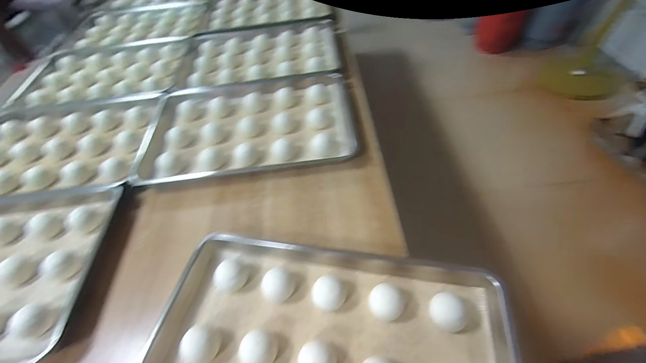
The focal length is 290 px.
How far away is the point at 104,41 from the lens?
1218mm

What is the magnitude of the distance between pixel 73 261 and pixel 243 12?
3.960ft

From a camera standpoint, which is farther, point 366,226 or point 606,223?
point 606,223

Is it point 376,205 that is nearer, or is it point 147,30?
point 376,205

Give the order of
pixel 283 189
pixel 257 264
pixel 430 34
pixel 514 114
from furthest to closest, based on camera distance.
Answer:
pixel 430 34, pixel 514 114, pixel 283 189, pixel 257 264

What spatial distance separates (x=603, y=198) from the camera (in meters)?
1.654

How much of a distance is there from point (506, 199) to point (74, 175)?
6.687 ft

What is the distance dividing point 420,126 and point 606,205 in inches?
46.72

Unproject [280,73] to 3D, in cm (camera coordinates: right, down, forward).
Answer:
(-15.1, -38.7, 104.6)

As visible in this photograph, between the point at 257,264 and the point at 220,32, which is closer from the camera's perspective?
the point at 257,264

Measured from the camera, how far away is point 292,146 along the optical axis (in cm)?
79.3

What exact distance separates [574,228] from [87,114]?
2.252 meters

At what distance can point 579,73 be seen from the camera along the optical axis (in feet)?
6.157

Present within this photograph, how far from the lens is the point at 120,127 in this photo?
0.922 meters

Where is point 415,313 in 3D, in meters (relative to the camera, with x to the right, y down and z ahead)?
(0.167, 0.240, 0.529)

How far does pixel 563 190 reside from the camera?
1599 millimetres

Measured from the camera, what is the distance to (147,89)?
3.324 feet

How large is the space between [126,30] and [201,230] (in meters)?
1.145

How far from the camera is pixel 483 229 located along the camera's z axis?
1.792 meters

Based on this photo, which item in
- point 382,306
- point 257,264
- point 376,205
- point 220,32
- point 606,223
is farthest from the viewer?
point 606,223

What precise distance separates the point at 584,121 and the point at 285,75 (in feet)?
5.671

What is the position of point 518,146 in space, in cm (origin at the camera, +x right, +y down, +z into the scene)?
(122.4, -22.2, 182.5)

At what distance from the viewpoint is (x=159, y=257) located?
638 millimetres
